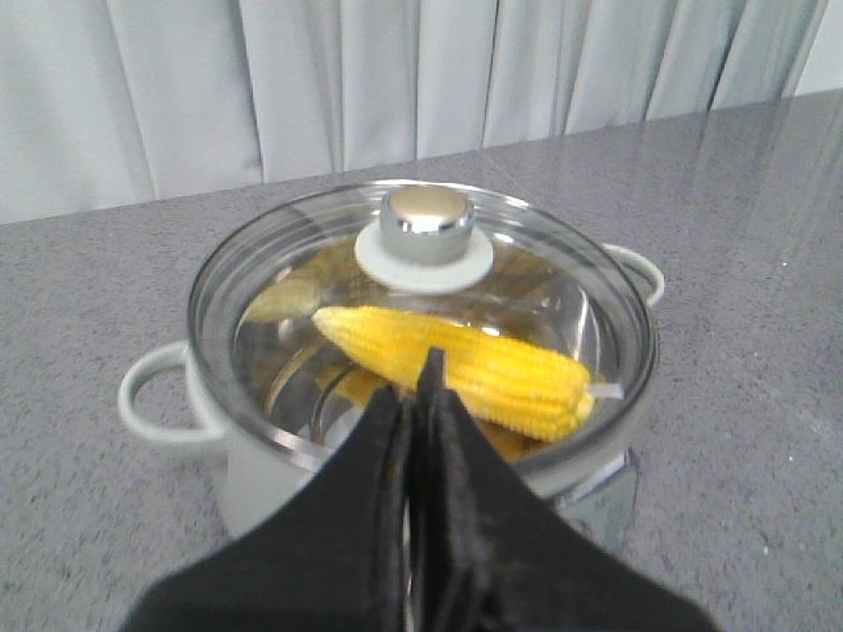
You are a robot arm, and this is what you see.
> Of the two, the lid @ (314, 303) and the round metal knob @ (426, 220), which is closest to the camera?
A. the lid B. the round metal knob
B
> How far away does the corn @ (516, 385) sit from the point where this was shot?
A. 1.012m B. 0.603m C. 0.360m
C
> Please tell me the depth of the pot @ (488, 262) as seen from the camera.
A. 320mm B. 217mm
A
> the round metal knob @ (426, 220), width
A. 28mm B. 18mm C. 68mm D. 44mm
D
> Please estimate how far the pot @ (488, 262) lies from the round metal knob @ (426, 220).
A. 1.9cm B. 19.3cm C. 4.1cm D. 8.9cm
C
